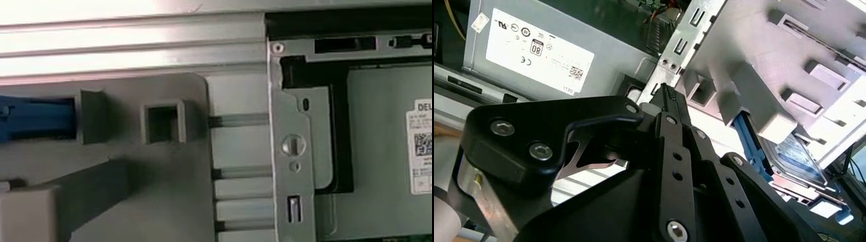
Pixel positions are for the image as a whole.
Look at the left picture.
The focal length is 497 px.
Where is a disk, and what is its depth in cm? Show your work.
Location: (10, 120)
Opposite edges: (9, 97), (12, 142)
Span in pixels = sqrt((12 - 9)^2 + (142 - 97)^2) = 45 px
Actual span: about 2.4 cm
Depth = focal length * actual span / span in pixels = 497 * 2.4 / 45 = 26.5 cm
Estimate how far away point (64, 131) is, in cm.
32.3
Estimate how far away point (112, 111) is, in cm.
37.1
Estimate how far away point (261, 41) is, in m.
0.379
